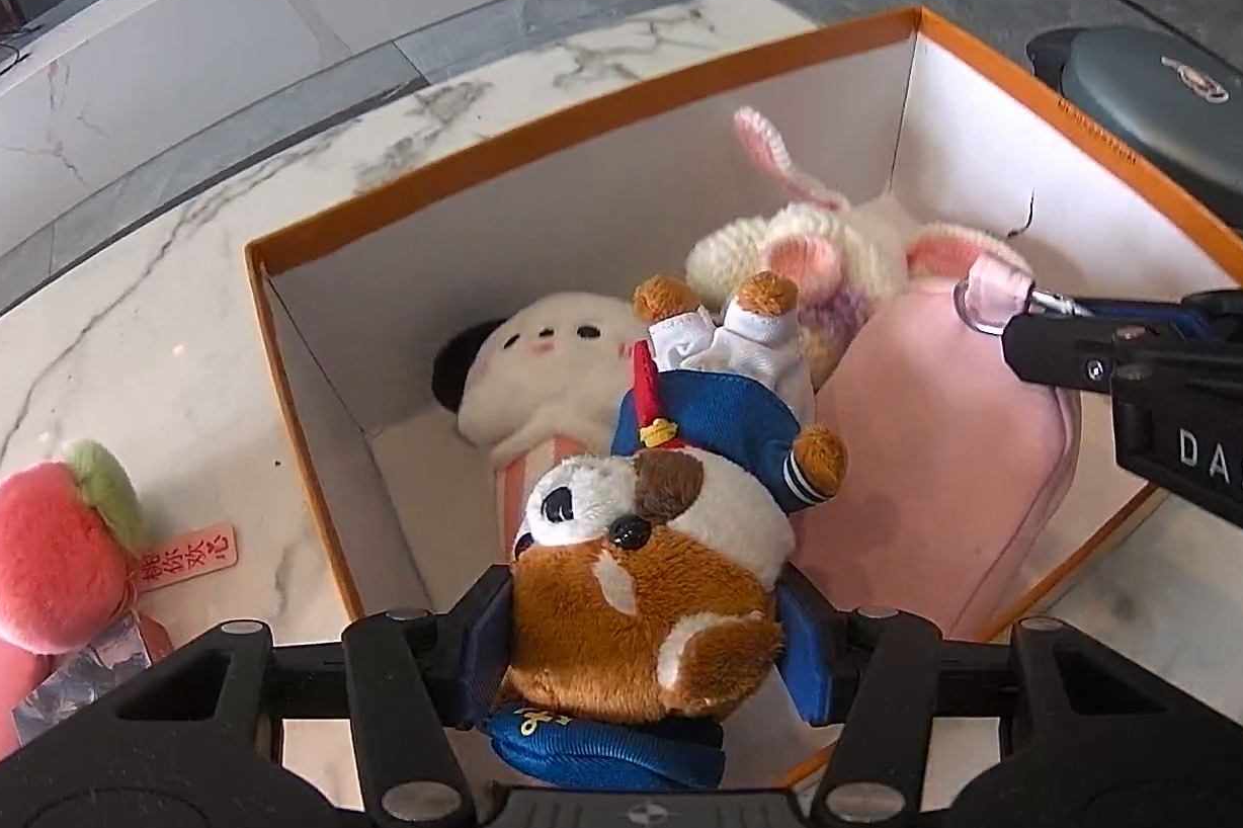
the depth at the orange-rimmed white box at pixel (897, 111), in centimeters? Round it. 33 centimeters.
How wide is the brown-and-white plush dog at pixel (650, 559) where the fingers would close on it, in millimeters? 49 millimeters.
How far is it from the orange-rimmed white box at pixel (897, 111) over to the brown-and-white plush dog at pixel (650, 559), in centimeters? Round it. 29 centimeters.
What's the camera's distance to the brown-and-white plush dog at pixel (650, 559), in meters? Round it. 0.13 meters.
